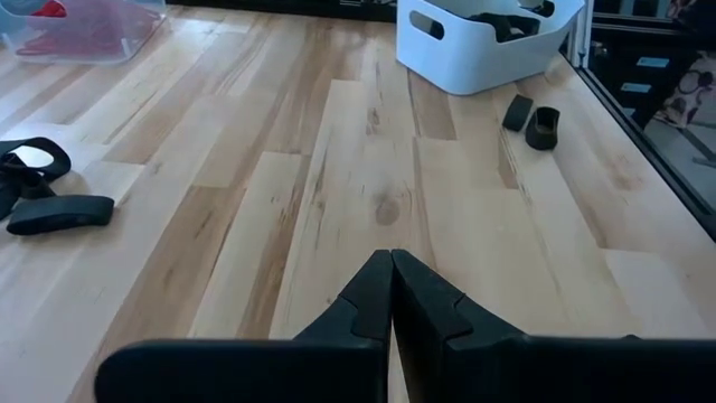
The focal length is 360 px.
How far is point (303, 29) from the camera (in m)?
0.519
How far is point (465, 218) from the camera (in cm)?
27.4
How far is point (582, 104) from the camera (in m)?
0.412
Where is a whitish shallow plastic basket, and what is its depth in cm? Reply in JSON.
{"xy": [95, 37], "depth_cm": 38.9}
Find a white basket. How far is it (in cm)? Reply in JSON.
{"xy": [468, 63], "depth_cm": 37.6}
